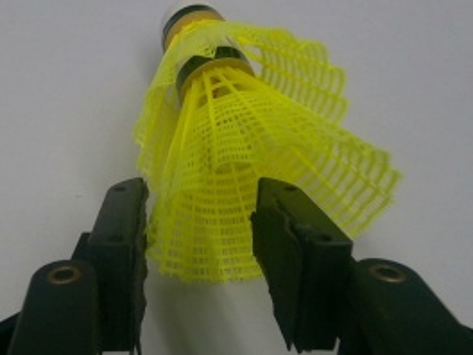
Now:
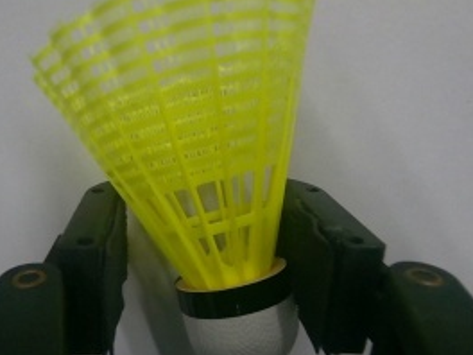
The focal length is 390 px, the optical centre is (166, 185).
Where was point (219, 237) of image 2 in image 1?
moved
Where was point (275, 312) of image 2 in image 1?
moved
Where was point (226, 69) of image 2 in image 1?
moved
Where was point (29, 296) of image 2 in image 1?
on the gripper
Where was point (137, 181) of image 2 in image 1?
moved
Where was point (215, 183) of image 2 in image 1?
moved
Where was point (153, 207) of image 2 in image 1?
moved
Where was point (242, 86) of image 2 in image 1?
moved
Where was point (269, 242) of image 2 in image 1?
moved
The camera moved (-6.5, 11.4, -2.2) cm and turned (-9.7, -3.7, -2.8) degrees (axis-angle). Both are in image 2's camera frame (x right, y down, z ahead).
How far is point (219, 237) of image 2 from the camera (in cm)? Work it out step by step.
In image 1: it moved, so can't triangulate
Depth by eye ≈ 8.0 cm
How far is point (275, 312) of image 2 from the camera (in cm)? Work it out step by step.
In image 1: it moved, so can't triangulate
Depth by eye ≈ 8.0 cm
